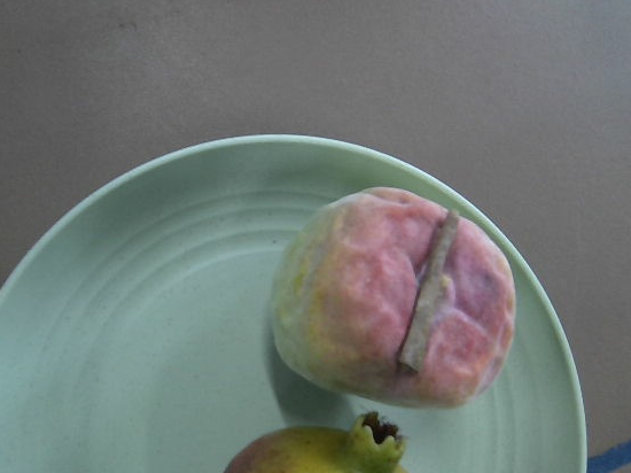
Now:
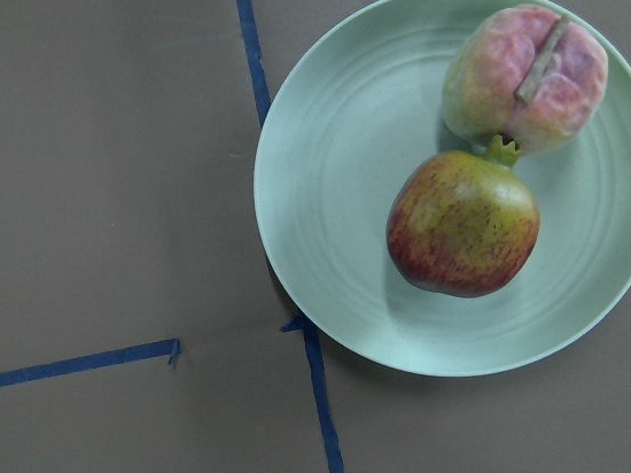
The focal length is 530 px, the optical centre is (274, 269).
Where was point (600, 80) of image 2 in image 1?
[510, 312]
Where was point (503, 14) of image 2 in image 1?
[357, 210]
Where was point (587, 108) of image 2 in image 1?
[500, 359]
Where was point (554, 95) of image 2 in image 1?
[455, 351]
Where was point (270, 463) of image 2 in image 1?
out of view
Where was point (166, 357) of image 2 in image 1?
out of view
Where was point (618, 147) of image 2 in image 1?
[516, 361]
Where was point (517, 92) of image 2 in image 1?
[402, 356]
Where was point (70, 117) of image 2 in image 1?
out of view
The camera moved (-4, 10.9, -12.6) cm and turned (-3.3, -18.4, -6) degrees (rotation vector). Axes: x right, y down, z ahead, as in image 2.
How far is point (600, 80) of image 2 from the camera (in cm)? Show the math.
Same point in image 1: (510, 312)
Lens distortion: small
Without the rotation = (510, 312) rotated by (3.3, 18.4, 6) degrees = (749, 328)
Disparity in y = 328 - 80 = 248 px
Pixels from centre = 328 - 269 = 59 px
Depth = (focal length * move down - pixels from centre * move ahead) / disparity = (530 * 10.9 - 59 * (-12.6)) / 248 = (5777 - (-743.4)) / 248 = 6520.4 / 248 = 26.3 cm
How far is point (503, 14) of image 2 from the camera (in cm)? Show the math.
Same point in image 1: (357, 210)
Lens distortion: small
Without the rotation = (357, 210) rotated by (3.3, 18.4, 6) degrees = (557, 190)
Disparity in y = 190 - 14 = 176 px
Pixels from centre = 190 - 269 = -79 px
Depth = (focal length * move down - pixels from centre * move ahead) / disparity = (530 * 10.9 - (-79) * (-12.6)) / 176 = (5777 - 995.4) / 176 = 4781.6 / 176 = 27.2 cm
